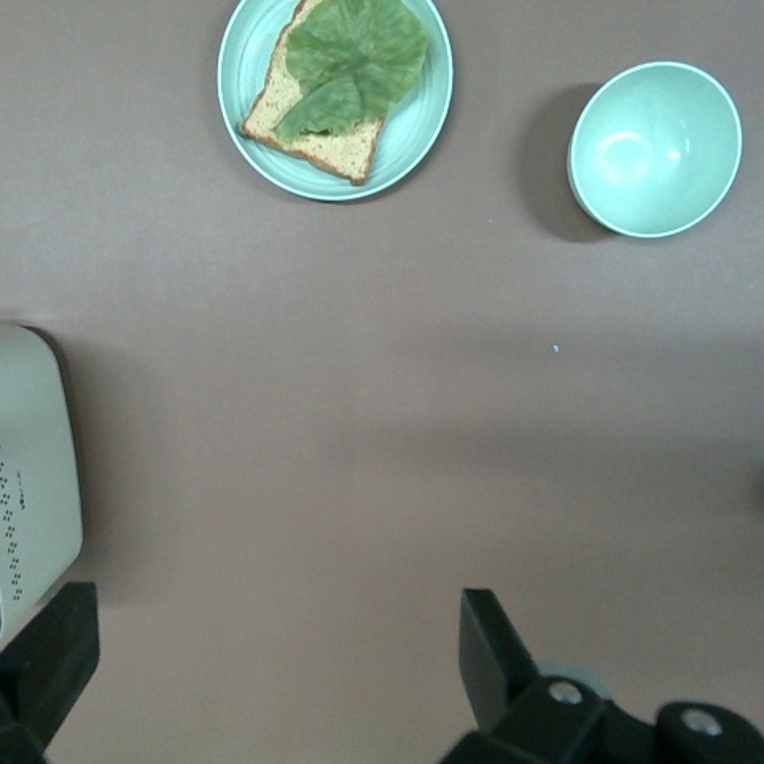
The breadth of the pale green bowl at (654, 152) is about 14 cm.
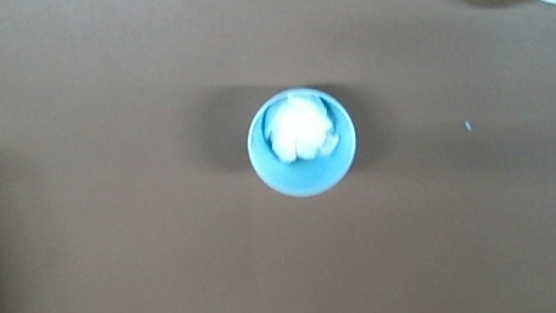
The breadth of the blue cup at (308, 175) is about 8 cm.
